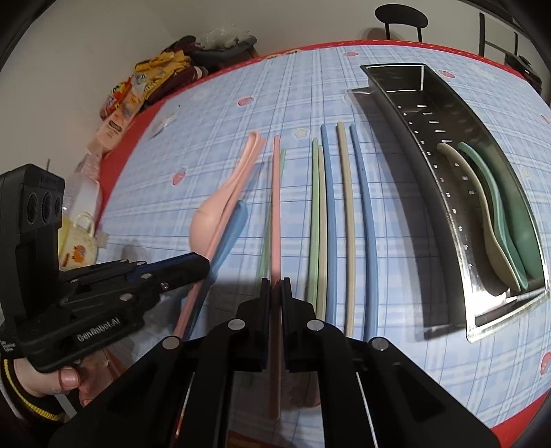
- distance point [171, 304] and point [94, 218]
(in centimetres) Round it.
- 31cm.
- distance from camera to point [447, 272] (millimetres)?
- 109mm.
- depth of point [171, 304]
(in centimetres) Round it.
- 19cm.
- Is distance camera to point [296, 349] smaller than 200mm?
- Yes.
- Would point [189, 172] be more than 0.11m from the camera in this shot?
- Yes.
